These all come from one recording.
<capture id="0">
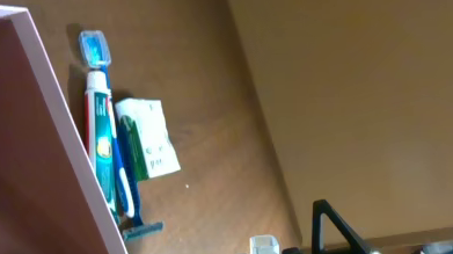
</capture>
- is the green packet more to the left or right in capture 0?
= left
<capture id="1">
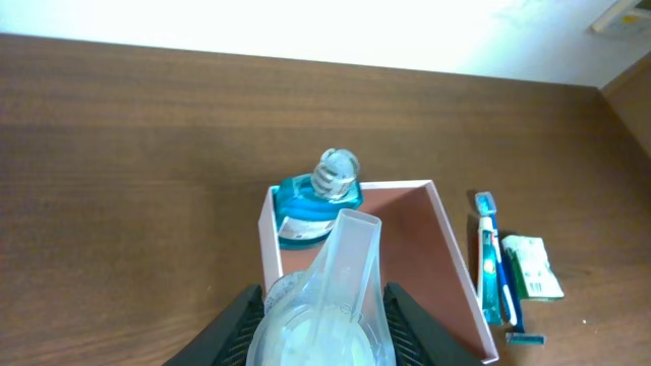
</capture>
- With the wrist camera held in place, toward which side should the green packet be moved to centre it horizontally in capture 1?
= left
